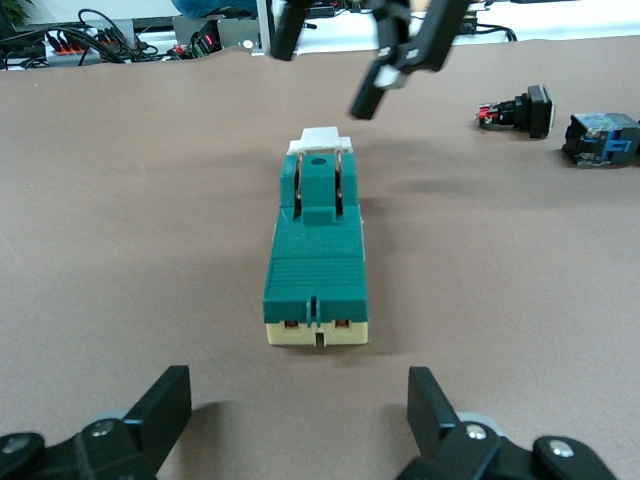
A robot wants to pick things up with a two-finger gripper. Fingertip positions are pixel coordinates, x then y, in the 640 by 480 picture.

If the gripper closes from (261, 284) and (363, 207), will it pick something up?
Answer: No

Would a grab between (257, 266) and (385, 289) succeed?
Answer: Yes

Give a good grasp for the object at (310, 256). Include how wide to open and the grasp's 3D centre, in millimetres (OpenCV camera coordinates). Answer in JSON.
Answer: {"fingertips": [[261, 231], [378, 227]], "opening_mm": 64, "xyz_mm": [-2, -8, 214]}

